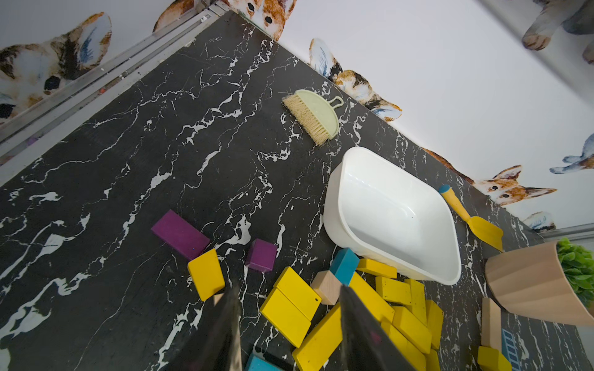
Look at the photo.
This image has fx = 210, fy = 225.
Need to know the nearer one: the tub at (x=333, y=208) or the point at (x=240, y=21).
tub at (x=333, y=208)
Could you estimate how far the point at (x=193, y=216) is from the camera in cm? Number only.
26.8
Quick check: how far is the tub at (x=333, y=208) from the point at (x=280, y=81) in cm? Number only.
28.5
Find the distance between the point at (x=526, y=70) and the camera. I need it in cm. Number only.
41.0
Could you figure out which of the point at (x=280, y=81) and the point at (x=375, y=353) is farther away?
point at (x=280, y=81)
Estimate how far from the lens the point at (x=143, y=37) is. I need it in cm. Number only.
39.4
